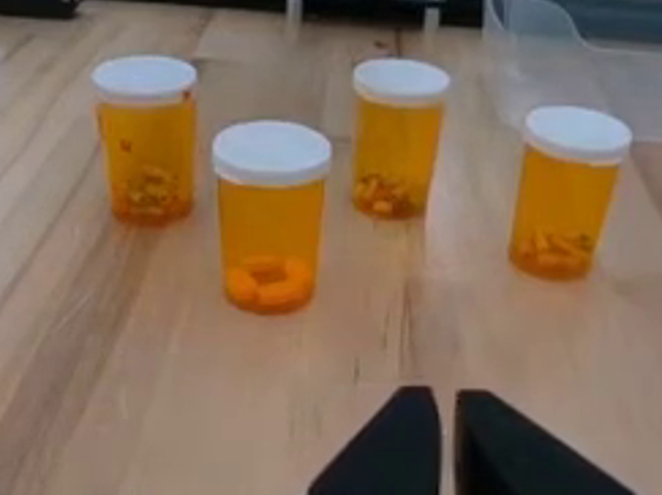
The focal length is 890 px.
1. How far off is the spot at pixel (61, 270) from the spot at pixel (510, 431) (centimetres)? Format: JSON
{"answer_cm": 33.0}
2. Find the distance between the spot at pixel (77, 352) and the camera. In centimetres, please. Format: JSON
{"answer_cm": 34.2}
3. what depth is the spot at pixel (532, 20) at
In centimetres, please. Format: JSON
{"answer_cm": 51.9}
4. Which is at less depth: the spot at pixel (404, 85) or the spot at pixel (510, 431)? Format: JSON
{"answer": "spot at pixel (510, 431)"}
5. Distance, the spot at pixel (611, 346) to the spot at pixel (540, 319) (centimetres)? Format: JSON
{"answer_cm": 3.2}
